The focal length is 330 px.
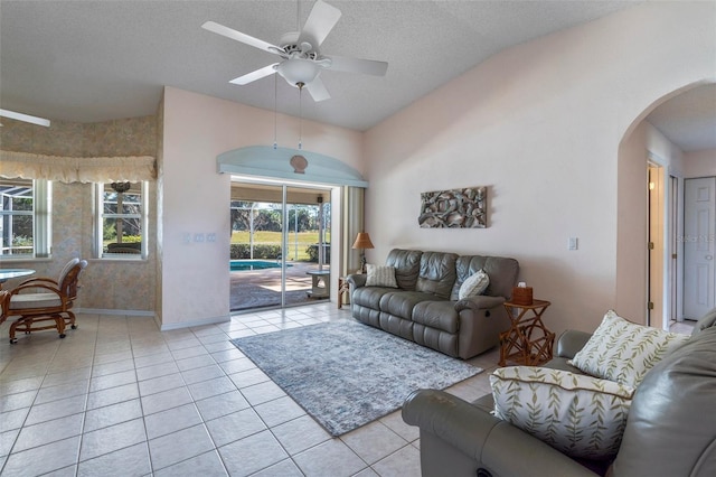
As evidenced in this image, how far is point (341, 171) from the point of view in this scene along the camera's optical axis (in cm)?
583

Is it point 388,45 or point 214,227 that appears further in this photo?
point 214,227

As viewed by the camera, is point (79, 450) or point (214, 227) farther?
point (214, 227)

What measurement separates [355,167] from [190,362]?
162 inches

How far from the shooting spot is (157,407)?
97.8 inches

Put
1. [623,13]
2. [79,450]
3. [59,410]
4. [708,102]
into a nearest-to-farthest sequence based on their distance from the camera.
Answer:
1. [79,450]
2. [59,410]
3. [623,13]
4. [708,102]

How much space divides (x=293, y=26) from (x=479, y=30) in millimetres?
2022

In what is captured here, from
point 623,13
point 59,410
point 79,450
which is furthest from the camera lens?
point 623,13

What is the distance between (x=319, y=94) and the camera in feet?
10.6

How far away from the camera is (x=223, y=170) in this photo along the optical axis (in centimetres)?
464

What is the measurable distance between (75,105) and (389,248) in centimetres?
502

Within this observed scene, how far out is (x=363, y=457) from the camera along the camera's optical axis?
1975 millimetres

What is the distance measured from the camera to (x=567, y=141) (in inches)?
139

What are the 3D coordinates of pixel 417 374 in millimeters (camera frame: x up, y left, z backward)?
(-1259, -554, -3074)

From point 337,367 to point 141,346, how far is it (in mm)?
2319

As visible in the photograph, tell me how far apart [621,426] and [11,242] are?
23.8ft

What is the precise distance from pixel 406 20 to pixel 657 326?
4884 mm

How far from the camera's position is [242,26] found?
3348 millimetres

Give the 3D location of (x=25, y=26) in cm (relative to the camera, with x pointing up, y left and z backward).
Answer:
(197, 310, -309)

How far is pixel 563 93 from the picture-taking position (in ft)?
11.7

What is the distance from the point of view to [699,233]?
5039 millimetres

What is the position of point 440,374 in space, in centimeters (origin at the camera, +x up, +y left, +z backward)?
(-126, -76, -307)

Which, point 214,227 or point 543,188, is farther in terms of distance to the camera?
point 214,227
